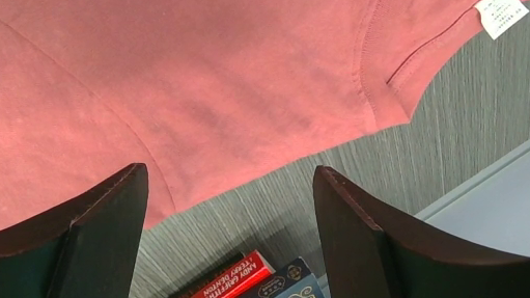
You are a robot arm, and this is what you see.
Q1. Suppose the gripper grabbed at its current spot and missed the white neck tag seen at 502,9; from the camera's view, was the miss to the right or left of the white neck tag seen at 502,9?
A1. left

Q2. To turn away from the shirt seen at 162,9, should the wrist camera pan right or left?
A2. right

Q3. If I flick the shirt seen at 162,9 sideways toward whichever left-or-right border of the image is farthest, does it go left or right?
A3. right

